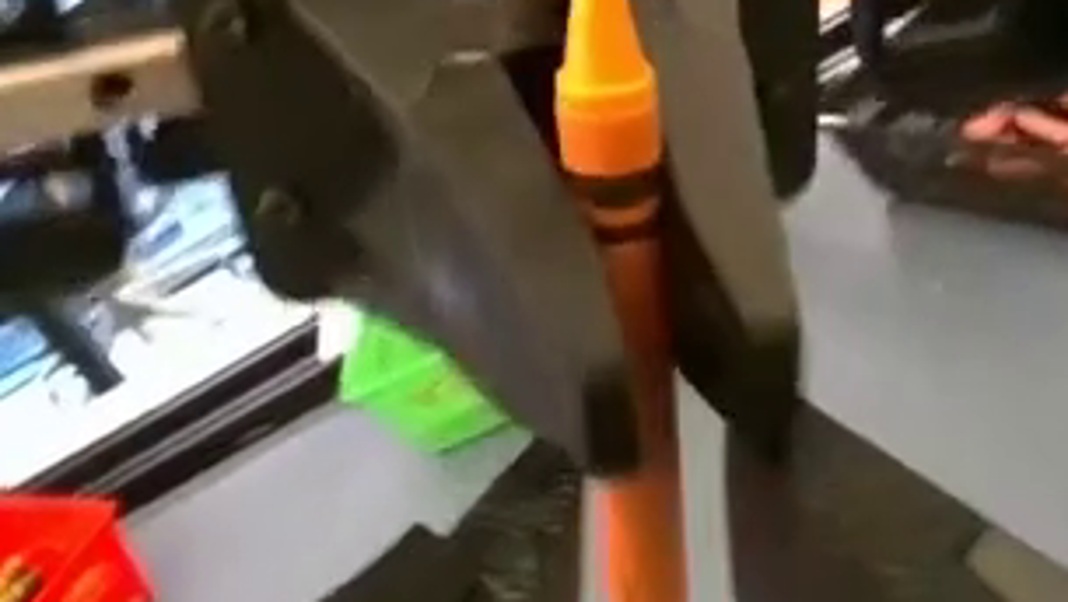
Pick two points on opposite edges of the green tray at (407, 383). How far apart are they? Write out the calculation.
Physical size ≈ 7.3 cm
Opposite edges: (349, 350), (484, 432)
Apparent size = √((484 − 349)² + (432 − 350)²) = 158 px
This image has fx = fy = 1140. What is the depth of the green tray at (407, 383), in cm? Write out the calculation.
Depth = focal length × physical size ÷ apparent size = 1140 × 7.3 ÷ 158 = 52.7 cm
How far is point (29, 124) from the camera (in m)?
0.143
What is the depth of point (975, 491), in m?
0.356
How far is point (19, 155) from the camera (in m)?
0.156
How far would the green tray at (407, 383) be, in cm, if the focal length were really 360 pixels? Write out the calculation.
Depth = focal length × physical size ÷ apparent size = 360 × 7.3 ÷ 158 = 16.6 cm
